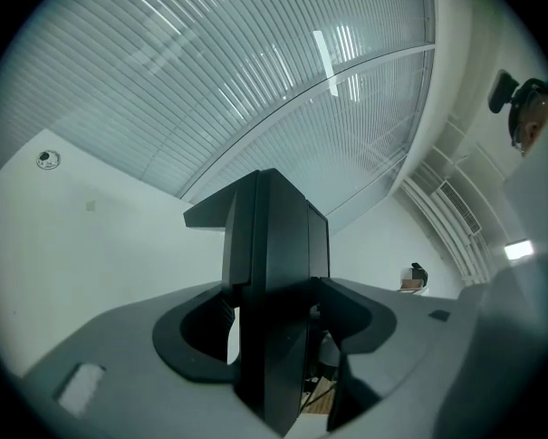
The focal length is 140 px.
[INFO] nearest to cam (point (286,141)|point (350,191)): point (286,141)
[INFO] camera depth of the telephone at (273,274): 91 millimeters
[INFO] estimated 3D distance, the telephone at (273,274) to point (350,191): 1328 millimeters
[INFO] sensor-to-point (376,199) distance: 1885 millimeters
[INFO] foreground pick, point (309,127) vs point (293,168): point (309,127)
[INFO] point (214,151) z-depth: 424 millimeters
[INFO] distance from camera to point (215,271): 436 millimeters
